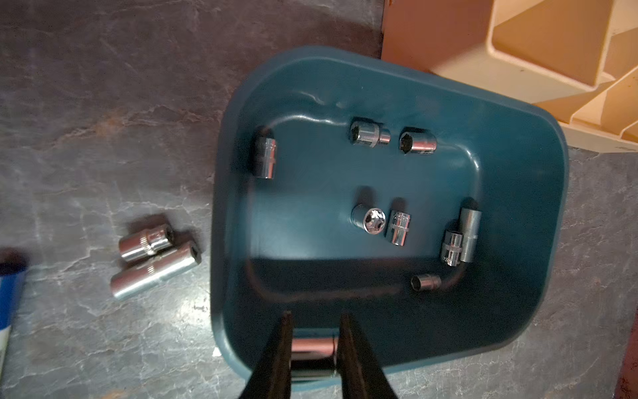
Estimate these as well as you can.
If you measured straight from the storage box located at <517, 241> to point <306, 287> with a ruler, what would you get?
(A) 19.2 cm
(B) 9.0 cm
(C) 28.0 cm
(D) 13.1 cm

A

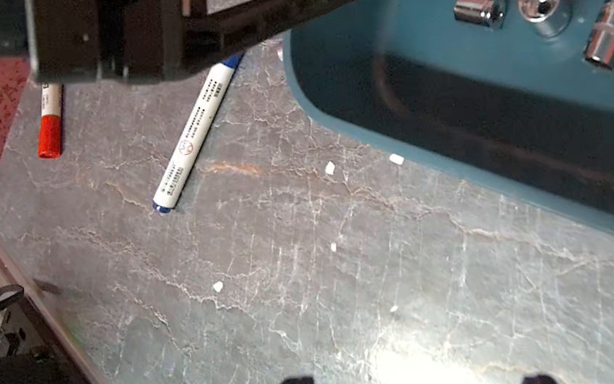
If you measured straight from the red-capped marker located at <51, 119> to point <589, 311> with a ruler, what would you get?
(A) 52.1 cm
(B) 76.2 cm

A

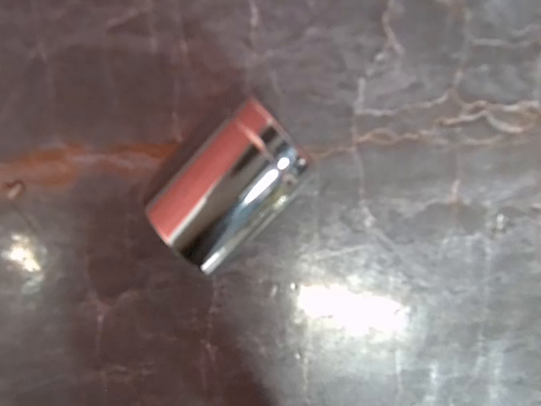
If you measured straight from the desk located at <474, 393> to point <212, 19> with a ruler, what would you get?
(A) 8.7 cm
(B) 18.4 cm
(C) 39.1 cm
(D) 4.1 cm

A

